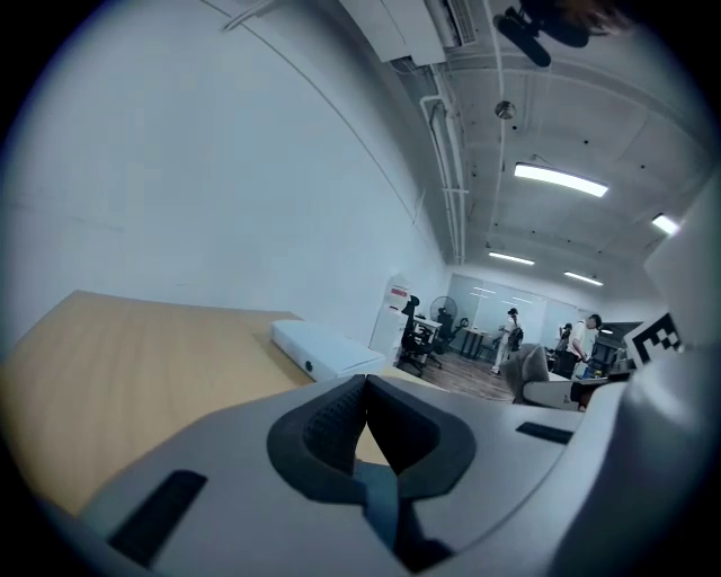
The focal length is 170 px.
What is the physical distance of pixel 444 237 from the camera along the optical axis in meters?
4.14

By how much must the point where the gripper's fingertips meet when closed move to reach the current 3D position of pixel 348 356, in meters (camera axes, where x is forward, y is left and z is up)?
(0.338, 0.046, -0.132)

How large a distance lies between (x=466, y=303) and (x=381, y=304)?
382.8 centimetres

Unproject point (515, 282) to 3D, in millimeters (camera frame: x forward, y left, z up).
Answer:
(4078, -4514, 194)

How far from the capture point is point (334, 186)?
1136 millimetres

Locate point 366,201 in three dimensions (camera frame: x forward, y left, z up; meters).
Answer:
(1.476, -0.037, 0.810)

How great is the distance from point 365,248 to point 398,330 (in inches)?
42.93

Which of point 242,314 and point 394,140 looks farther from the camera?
point 394,140

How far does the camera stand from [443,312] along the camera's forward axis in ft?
14.31

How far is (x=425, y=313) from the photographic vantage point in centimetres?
403.9

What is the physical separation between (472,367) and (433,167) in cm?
418.8

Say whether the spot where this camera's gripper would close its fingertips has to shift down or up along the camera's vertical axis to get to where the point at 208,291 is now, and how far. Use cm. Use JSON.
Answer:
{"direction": "up", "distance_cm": 4.2}

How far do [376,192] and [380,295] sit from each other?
45.86 inches

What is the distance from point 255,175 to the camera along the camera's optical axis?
0.69m

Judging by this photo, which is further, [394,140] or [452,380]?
[452,380]

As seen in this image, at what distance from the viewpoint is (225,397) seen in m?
0.23

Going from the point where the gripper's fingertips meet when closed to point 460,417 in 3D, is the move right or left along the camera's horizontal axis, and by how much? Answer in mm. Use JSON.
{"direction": "right", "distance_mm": 29}

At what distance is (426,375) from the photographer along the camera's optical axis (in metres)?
2.37

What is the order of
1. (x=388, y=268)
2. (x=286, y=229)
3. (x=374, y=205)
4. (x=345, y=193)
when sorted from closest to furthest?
(x=286, y=229) < (x=345, y=193) < (x=374, y=205) < (x=388, y=268)

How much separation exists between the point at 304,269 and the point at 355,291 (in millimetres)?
626

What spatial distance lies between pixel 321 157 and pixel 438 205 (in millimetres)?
3205

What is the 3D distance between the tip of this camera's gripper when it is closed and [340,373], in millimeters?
297

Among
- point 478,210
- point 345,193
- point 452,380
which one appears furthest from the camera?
point 478,210

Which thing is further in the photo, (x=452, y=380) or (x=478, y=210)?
(x=478, y=210)

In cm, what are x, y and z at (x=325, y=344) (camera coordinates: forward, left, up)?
(49.6, 11.3, -16.7)

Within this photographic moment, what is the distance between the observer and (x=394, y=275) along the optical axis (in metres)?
2.18

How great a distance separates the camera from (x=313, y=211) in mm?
1052
